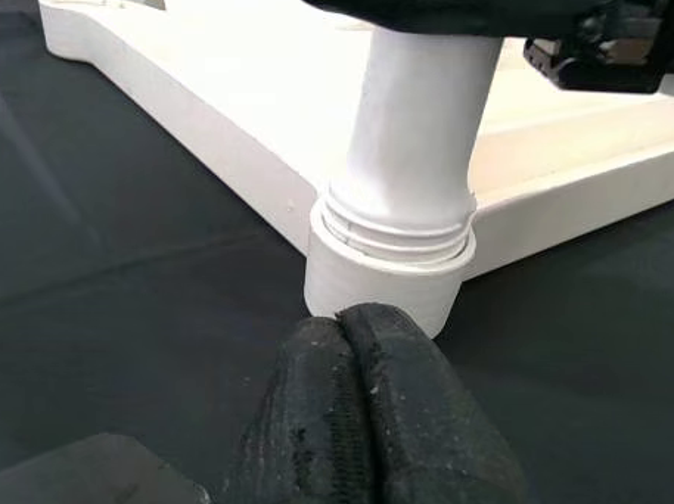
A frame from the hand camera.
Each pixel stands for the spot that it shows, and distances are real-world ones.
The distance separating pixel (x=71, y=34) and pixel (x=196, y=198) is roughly 0.191 metres.
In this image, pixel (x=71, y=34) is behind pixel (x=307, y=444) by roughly 0.329 metres.
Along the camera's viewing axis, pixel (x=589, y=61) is 0.155 metres out.
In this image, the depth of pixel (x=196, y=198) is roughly 0.286 metres.
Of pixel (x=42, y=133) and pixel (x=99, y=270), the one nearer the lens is pixel (x=99, y=270).
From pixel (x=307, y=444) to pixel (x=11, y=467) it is 0.134 metres.
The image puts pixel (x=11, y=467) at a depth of 0.158 metres.
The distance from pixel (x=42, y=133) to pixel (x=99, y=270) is 0.125 metres.
